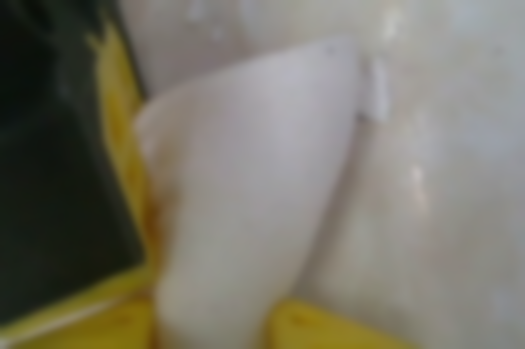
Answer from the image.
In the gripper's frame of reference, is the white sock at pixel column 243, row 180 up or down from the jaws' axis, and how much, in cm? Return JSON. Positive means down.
{"down_cm": -3.2}
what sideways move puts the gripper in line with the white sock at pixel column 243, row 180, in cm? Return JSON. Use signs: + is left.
{"left_cm": -0.6}
